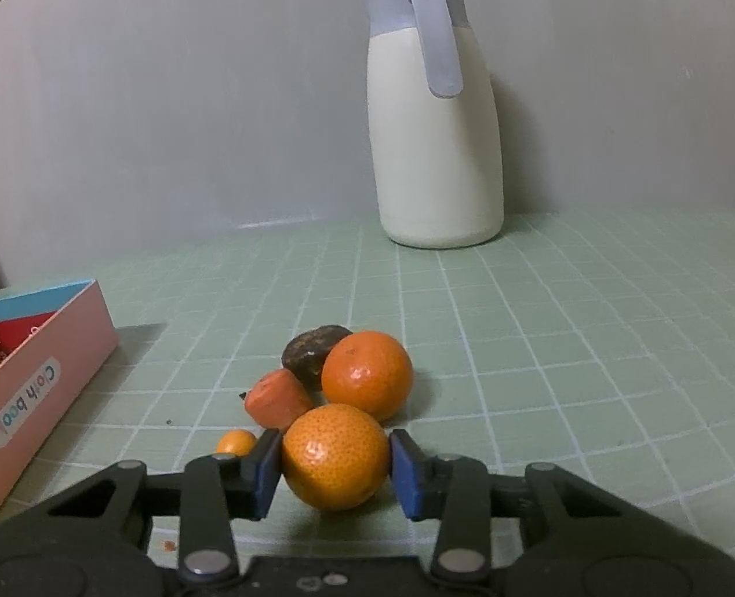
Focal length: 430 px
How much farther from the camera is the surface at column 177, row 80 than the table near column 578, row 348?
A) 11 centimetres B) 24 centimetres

B

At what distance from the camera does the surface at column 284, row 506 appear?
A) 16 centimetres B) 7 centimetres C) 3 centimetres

A

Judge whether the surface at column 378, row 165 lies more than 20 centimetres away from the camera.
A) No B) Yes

B

